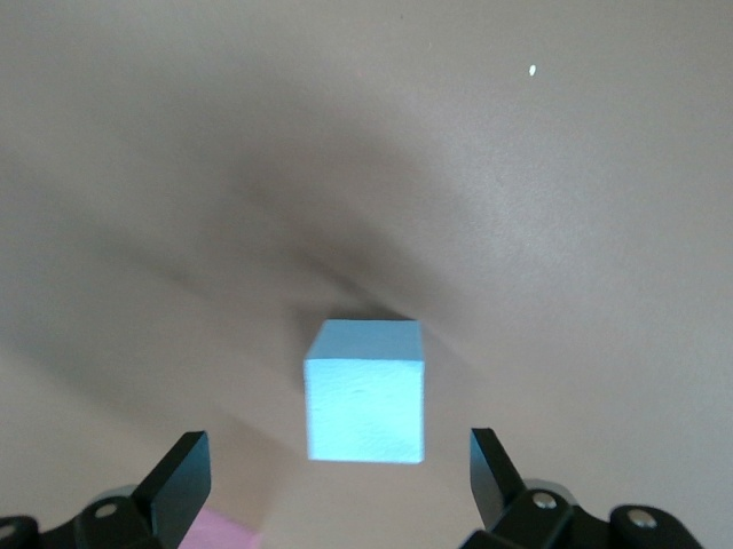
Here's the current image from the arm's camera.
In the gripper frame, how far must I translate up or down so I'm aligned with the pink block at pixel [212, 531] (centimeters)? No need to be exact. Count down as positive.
14
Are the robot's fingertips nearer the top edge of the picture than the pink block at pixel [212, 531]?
yes
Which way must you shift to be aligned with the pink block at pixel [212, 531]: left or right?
left
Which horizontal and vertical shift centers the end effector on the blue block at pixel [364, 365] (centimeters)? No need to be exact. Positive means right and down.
1, -1
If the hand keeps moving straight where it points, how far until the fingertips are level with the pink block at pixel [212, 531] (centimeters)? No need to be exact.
13
